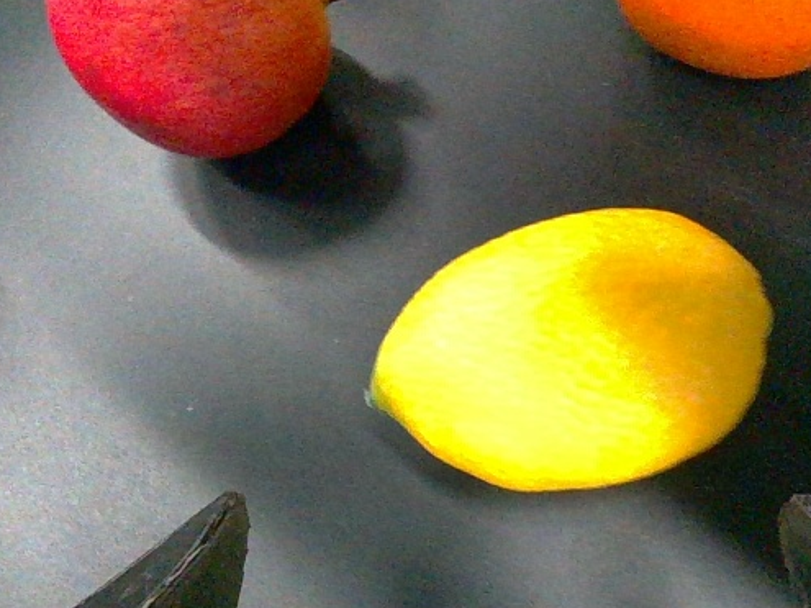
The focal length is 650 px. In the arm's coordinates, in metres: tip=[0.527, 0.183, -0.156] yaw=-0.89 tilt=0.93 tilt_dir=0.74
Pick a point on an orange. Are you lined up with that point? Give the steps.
Orange: pixel (769, 13)
Going straight down, the gripper lands at: (504, 569)
Offset right in the picture ≈ 0.065 m
Offset up in the picture ≈ 0.123 m
Picture right, in the arm's axes = (cos(yaw), sin(yaw)) = (cos(-0.89), sin(-0.89)) = (0.629, -0.777)
Picture up, in the arm's axes = (-sin(yaw), cos(yaw)) = (0.777, 0.629)
Move = offset right × picture right + offset up × picture up = 0.065 × (0.629, -0.777) + 0.123 × (0.777, 0.629) = (0.136, 0.027) m
Target = tip + move = (0.527, 0.183) + (0.136, 0.027) = (0.663, 0.210) m
Length of the move = √(0.136² + 0.027²) = 0.139 m
Lined up (within 0.02 m)? 0.139 ≥ 0.02, so no
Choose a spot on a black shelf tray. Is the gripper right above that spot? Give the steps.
Black shelf tray: pixel (176, 431)
Going straight down, the gripper lands at: (504, 569)
Offset right in the picture ≈ -0.094 m
Offset up in the picture ≈ 0.038 m
Picture right, in the arm's axes = (cos(yaw), sin(yaw)) = (cos(-0.89), sin(-0.89)) = (0.629, -0.777)
Picture up, in the arm's axes = (-sin(yaw), cos(yaw)) = (0.777, 0.629)
Move = offset right × picture right + offset up × picture up = -0.094 × (0.629, -0.777) + 0.038 × (0.777, 0.629) = (-0.030, 0.097) m
Target = tip + move = (0.527, 0.183) + (-0.030, 0.097) = (0.497, 0.280) m
Length of the move = √((-0.030)² + 0.097²) = 0.102 m
Lined up (within 0.02 m)? 0.102 ≥ 0.02, so no
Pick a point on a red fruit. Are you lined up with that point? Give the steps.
Red fruit: pixel (194, 51)
Going straight down, the gripper lands at: (504, 569)
Offset right in the picture ≈ -0.076 m
Offset up in the picture ≈ 0.117 m
Picture right, in the arm's axes = (cos(yaw), sin(yaw)) = (cos(-0.89), sin(-0.89)) = (0.629, -0.777)
Picture up, in the arm's axes = (-sin(yaw), cos(yaw)) = (0.777, 0.629)
Move = offset right × picture right + offset up × picture up = -0.076 × (0.629, -0.777) + 0.117 × (0.777, 0.629) = (0.043, 0.133) m
Target = tip + move = (0.527, 0.183) + (0.043, 0.133) = (0.570, 0.316) m
Length of the move = √(0.043² + 0.133²) = 0.140 m
Lined up (within 0.02 m)? 0.140 ≥ 0.02, so no
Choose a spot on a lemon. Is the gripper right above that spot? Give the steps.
Lemon: pixel (570, 348)
Going straight down, the gripper lands at: (504, 569)
Offset right in the picture ≈ 0.012 m
Offset up in the picture ≈ 0.033 m
Picture right, in the arm's axes = (cos(yaw), sin(yaw)) = (cos(-0.89), sin(-0.89)) = (0.629, -0.777)
Picture up, in the arm's axes = (-sin(yaw), cos(yaw)) = (0.777, 0.629)
Move = offset right × picture right + offset up × picture up = 0.012 × (0.629, -0.777) + 0.033 × (0.777, 0.629) = (0.033, 0.011) m
Target = tip + move = (0.527, 0.183) + (0.033, 0.011) = (0.560, 0.194) m
Length of the move = √(0.033² + 0.011²) = 0.035 m
Lined up (within 0.02 m)? 0.035 ≥ 0.02, so no
